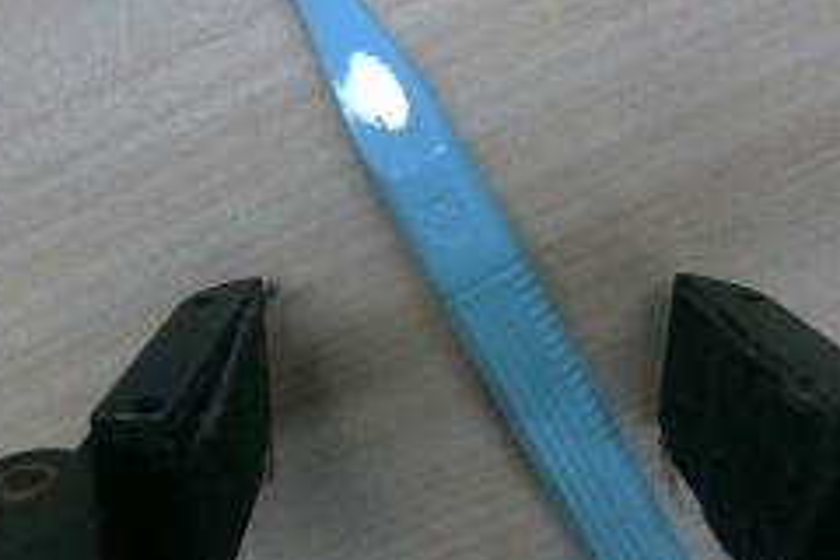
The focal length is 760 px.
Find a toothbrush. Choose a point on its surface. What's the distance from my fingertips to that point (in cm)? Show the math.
Where the fingertips would meet: pixel (478, 319), depth ≈ 11.2 cm
Toothbrush: pixel (421, 169), depth ≈ 10.4 cm
Ahead = object depth - fingertip depth = 10.4 - 11.2 = -0.8 cm
Right of the fingertips ≈ -0.9 cm
Down from the fingertips ≈ -2.1 cm
Distance = √(ahead² + right² + down²) = √((-0.8)² + (-0.9)² + (-2.1)²) = 2.4 cm
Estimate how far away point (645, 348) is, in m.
0.110
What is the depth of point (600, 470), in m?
0.109
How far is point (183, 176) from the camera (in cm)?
10.7
